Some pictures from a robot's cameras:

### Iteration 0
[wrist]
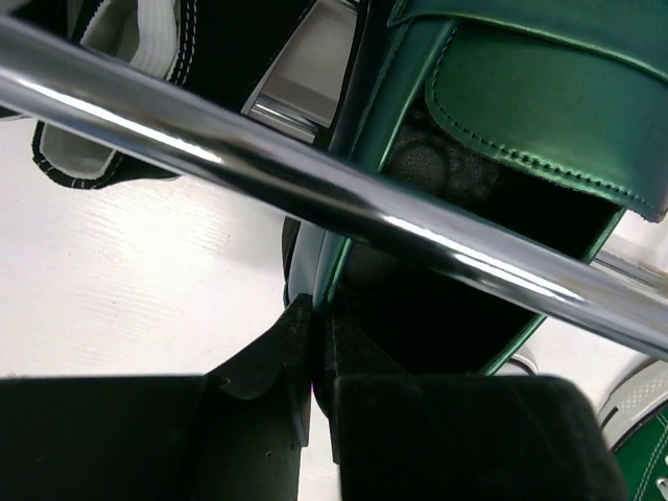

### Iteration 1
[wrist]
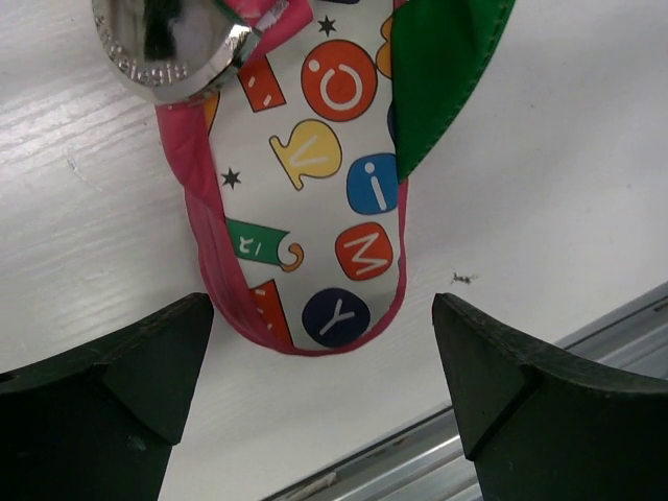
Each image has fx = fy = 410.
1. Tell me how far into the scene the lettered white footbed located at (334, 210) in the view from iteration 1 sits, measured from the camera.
14.8cm

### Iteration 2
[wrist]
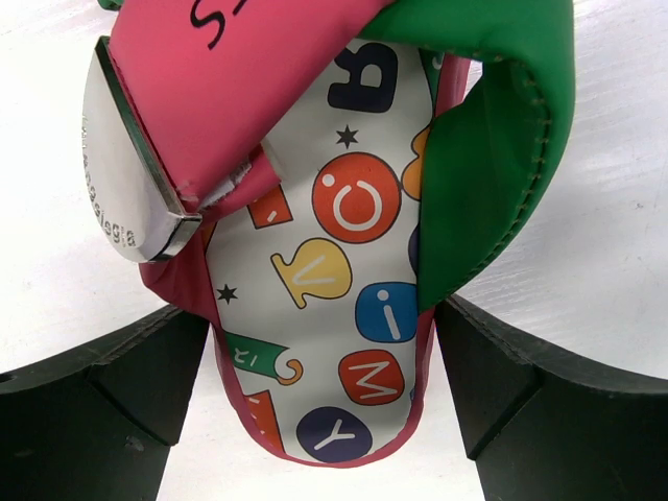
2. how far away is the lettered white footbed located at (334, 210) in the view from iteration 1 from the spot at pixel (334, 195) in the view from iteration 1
0.5cm
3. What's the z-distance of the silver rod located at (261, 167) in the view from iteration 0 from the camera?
8.7cm
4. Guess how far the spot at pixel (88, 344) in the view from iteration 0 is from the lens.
26.5cm
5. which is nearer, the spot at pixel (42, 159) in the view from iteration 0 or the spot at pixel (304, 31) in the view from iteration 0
the spot at pixel (42, 159) in the view from iteration 0
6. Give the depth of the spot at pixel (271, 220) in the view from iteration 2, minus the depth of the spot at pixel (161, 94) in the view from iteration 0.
3.9cm
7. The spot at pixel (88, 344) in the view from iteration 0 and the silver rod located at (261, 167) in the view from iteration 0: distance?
24.3cm
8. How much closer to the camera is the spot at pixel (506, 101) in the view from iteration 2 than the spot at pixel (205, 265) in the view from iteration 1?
8.5cm
